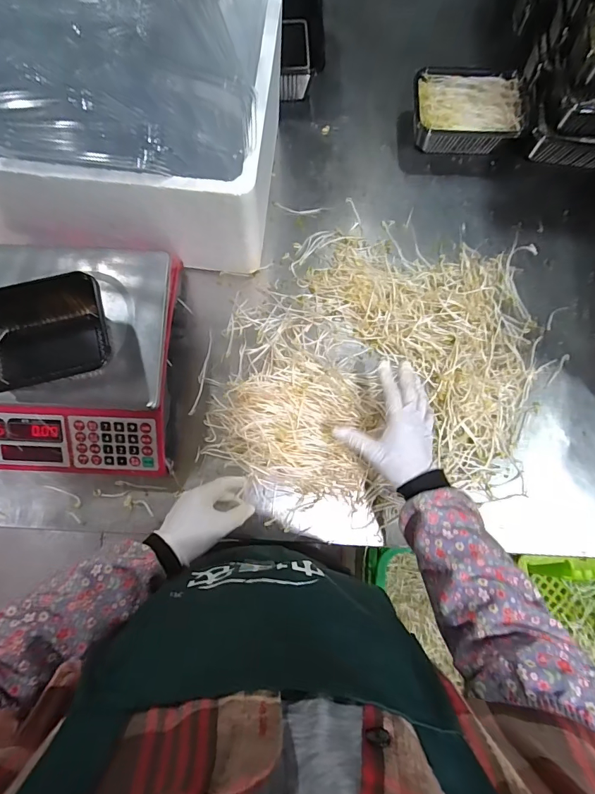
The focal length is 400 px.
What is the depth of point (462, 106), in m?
0.646
